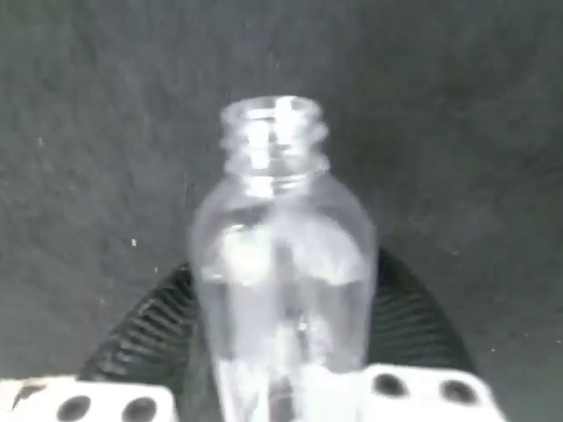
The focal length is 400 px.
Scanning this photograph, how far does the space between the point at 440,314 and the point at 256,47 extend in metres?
0.088

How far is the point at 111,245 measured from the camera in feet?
0.522

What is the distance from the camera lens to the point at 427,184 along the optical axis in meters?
0.132

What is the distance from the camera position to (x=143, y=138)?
0.134 meters

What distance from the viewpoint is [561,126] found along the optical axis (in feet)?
0.386

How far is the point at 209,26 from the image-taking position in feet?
0.374

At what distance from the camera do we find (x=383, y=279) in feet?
0.373

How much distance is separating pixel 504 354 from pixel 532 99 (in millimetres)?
108

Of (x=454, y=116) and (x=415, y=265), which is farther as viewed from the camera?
(x=415, y=265)

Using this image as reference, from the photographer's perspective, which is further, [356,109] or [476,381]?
[356,109]

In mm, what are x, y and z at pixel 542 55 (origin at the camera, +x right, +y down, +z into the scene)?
(72, -41, 108)

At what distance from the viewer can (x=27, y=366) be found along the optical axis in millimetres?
203

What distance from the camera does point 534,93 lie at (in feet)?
0.372

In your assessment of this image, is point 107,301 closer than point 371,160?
No

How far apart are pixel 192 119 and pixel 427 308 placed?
3.49 inches

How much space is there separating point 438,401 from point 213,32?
106mm

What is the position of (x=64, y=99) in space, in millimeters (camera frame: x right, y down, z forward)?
(-68, -34, 130)

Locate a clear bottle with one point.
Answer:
(277,255)
